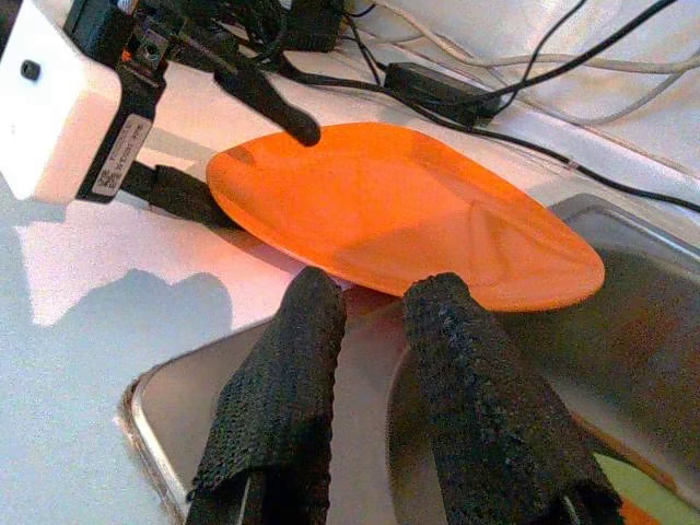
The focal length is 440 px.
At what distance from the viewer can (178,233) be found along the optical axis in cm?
22.5

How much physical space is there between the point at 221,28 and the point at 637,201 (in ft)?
1.545

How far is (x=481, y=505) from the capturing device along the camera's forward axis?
6.1 centimetres

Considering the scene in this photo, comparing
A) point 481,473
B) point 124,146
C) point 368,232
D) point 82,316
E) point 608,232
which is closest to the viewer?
point 481,473

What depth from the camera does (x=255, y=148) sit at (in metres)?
0.283

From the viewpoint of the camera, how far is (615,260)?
13.13 inches

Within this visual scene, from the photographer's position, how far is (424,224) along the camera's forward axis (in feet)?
0.916

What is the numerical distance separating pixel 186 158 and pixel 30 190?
6.28 inches

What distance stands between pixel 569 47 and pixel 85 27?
0.452m

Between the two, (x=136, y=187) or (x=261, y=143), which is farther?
(x=261, y=143)

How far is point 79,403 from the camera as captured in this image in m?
0.144

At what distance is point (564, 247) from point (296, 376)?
248 millimetres

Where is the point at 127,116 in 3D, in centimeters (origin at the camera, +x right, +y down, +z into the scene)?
(-7.2, -4.6, 14.1)

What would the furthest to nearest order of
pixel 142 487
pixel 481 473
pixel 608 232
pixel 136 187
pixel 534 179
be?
pixel 534 179, pixel 608 232, pixel 136 187, pixel 142 487, pixel 481 473

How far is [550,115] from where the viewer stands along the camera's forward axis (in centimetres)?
47.0

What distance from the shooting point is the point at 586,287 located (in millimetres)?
228

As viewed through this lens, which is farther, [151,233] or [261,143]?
[261,143]

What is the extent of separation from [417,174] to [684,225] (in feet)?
0.846

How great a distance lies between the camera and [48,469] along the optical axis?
12.7 cm

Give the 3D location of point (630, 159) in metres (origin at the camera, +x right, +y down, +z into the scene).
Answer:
(0.276, -0.098, 0.422)

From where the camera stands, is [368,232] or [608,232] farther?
[608,232]

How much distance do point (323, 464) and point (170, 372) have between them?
0.105 m

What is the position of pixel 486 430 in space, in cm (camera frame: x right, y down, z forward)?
(2.0, 2.5, 6.2)
